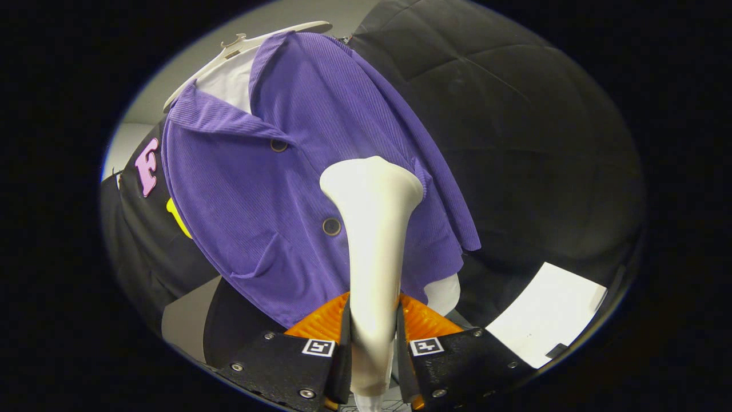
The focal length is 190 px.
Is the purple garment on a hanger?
Yes, the purple garment is on a light-coloured hanger.
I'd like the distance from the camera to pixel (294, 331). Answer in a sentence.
From the look of it, pixel (294, 331) is 75 millimetres from the camera.
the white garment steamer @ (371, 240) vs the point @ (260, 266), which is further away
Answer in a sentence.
Comparing the point @ (260, 266) and the white garment steamer @ (371, 240), the more distant object is the point @ (260, 266).
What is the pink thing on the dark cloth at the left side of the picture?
A pink letter F
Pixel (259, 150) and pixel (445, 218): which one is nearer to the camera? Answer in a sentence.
Between pixel (445, 218) and pixel (259, 150), the nearer to the camera turns out to be pixel (259, 150).
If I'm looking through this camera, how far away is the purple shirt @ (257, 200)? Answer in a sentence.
The range from the camera to the purple shirt @ (257, 200) is 182 millimetres.
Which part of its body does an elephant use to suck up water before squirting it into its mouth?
An elephant uses its trunk to suck up water.
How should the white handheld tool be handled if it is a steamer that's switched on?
Hold it by the handle and keep its head pointed away from people, since steam can burn.
